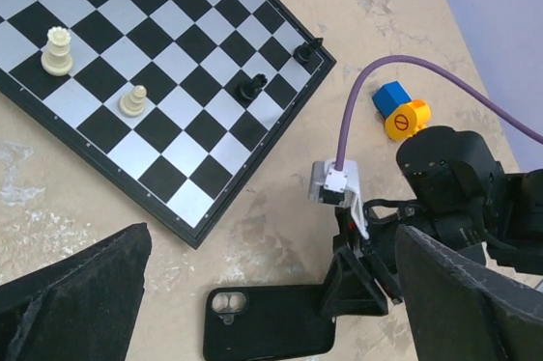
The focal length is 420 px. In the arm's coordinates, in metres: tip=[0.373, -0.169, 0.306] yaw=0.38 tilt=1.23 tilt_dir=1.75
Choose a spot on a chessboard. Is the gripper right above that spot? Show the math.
Chessboard: at (181, 26)
Where the gripper would land: (127, 278)
Error right in the picture ≈ 0.016 m
Error up in the picture ≈ 0.266 m
Picture right, in the arm's axes = (cos(yaw), sin(yaw)) = (cos(0.38), sin(0.38)) = (0.929, 0.371)
Picture up, in the arm's axes = (-sin(yaw), cos(yaw)) = (-0.371, 0.929)
Move = error right × picture right + error up × picture up = 0.016 × (0.929, 0.371) + 0.266 × (-0.371, 0.929) = (-0.084, 0.253) m
New position = tip + move = (0.373, -0.169) + (-0.084, 0.253) = (0.289, 0.084) m
Distance to move = √((-0.084)² + 0.253²) = 0.267 m
Lined up (within 0.02 m)? 0.267 ≥ 0.02, so no
